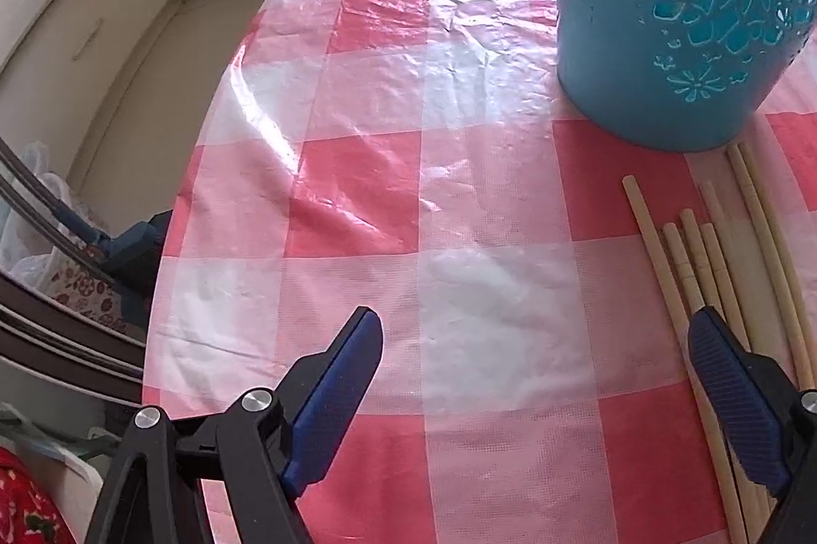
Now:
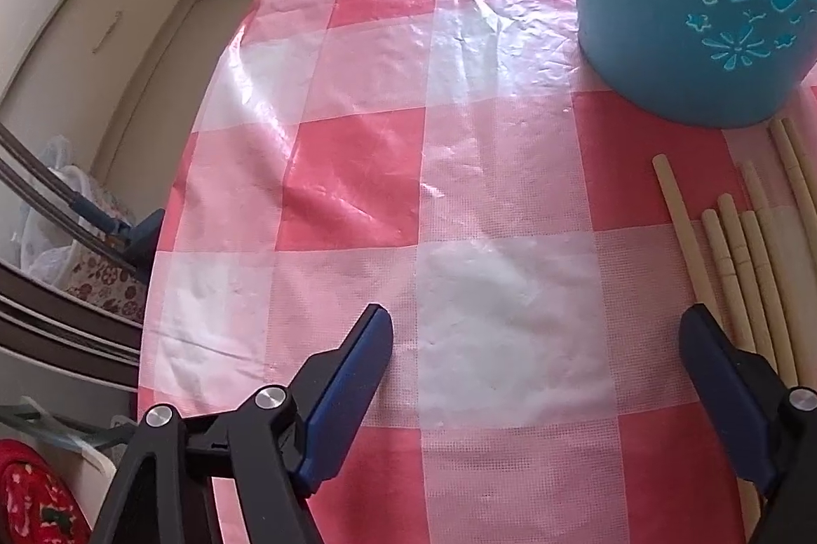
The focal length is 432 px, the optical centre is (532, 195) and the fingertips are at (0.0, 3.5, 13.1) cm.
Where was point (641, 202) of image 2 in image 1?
[613, 216]
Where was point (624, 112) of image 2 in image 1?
[598, 138]
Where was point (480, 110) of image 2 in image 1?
[471, 134]
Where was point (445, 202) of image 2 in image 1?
[442, 215]
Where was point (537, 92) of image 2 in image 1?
[522, 120]
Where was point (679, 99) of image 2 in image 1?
[646, 127]
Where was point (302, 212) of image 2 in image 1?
[309, 222]
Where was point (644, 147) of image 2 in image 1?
[616, 169]
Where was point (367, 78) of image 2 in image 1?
[366, 102]
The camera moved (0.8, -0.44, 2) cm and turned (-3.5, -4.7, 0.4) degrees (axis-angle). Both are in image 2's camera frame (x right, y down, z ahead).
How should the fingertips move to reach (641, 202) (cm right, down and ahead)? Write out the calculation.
Same point in image 1: (613, 216)
Lens distortion: small
Corrected for the turn = (613, 216) rotated by (3.5, 4.7, -0.4) degrees = (650, 189)
Disparity in y = 189 - 202 = -13 px
Pixels from centre = 189 - 195 = -6 px
Depth = (focal length × move down - pixels from centre × move ahead) / disparity = (432 × (-0.44) - (-6) × 2) / (-13) = (-190.08 - (-12)) / (-13) = -178.08 / (-13) = 13.7 cm
Right of the camera = (x - centre x) × depth / focal length = (641 - 532) × 13.7 / 432 = 3.5 cm
Down from the camera = (y - centre y) × depth / focal length = (202 - 195) × 13.7 / 432 = 0.2 cm
From the fingertips = (right, down, depth) - fingertips = (3.5, 0.2, 13.7) - (0.0, 3.5, 13.1) = (3.5, -3.3, 0.6) cm
Between the fingers? no
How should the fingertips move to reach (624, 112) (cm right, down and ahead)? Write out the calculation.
Same point in image 1: (598, 138)
Lens distortion: too large to triangulate
Estimated depth ≈ 15.4 cm
Right of the camera = (x - centre x) × depth / focal length = (624 - 532) × 15.4 / 432 = 3.3 cm
Down from the camera = (y - centre y) × depth / focal length = (112 - 195) × 15.4 / 432 = -3.0 cm
From the fingertips = (right, down, depth) - fingertips = (3.3, -3.0, 15.4) - (0.0, 3.5, 13.1) = (3.3, -6.5, 2.3) cm
Between the fingers? no
